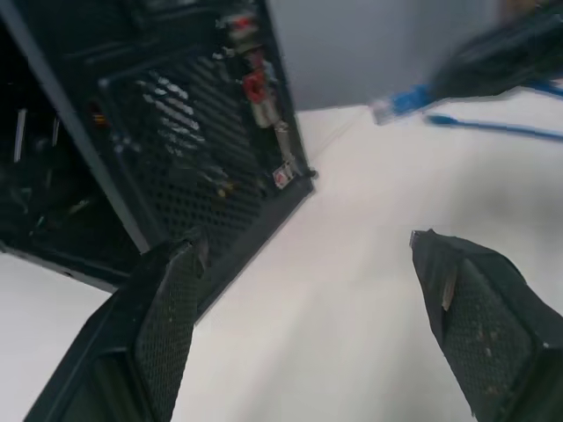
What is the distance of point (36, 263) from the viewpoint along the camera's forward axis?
0.38 metres

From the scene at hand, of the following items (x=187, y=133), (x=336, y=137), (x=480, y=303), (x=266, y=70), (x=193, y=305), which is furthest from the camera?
(x=336, y=137)

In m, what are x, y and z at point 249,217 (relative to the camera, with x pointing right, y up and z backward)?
(-0.026, -0.004, -0.279)

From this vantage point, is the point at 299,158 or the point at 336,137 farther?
the point at 336,137

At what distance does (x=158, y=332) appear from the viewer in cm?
6.7

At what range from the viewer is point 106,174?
0.613ft

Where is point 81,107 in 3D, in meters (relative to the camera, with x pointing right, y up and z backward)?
(-0.101, 0.053, -0.173)

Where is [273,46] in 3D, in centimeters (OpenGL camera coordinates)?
(-0.7, 13.8, -28.5)

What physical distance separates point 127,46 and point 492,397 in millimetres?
212

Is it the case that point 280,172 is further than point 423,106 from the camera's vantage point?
Yes

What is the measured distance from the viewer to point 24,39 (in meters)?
0.15

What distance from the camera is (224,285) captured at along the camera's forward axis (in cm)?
26.2

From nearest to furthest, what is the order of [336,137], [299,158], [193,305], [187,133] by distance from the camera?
[193,305] → [187,133] → [299,158] → [336,137]

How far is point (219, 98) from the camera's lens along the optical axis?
24.2 cm

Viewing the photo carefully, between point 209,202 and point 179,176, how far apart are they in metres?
0.03

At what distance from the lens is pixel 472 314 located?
0.231 feet

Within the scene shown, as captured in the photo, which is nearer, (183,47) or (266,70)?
(183,47)

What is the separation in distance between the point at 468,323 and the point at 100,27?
0.665ft

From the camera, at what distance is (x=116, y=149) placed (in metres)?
0.19

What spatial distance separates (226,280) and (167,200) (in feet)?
0.27

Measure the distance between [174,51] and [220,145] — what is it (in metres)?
0.07

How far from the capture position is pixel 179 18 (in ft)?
0.69

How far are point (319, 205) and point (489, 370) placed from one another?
27.5 centimetres
